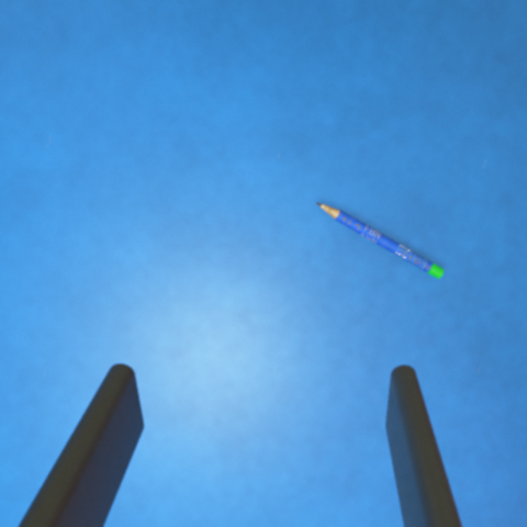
Question: In camera terms, does the TCP go up or down to point at point (24, 10)?
[A] up
[B] down
Answer: A

Question: How far would my fingertips travel in a straight line to get to the pen?
[A] 14.2 centimeters
[B] 3.4 centimeters
[C] 7.0 centimeters
[D] 29.0 centimeters
Answer: D

Question: How far do the fingertips need to slide left or right to match up with point (481, 293)?
[A] left 15.5 centimeters
[B] right 15.5 centimeters
Answer: B

Question: How far does point (24, 10) lie from the point of view of this shot?
[A] 22.0 centimeters
[B] 36.9 centimeters
Answer: B

